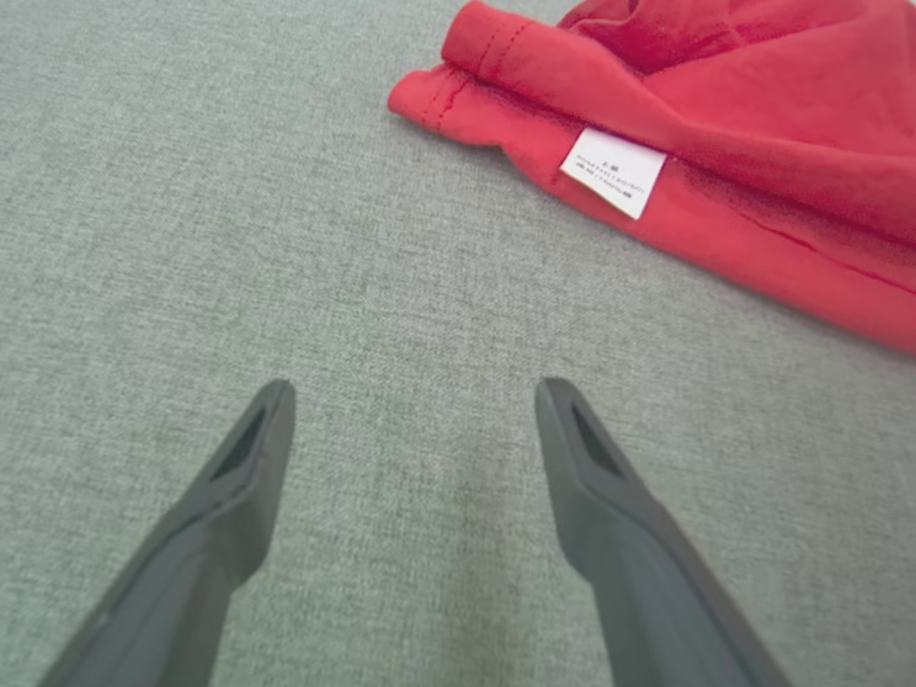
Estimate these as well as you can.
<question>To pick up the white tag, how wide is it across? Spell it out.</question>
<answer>one inch</answer>
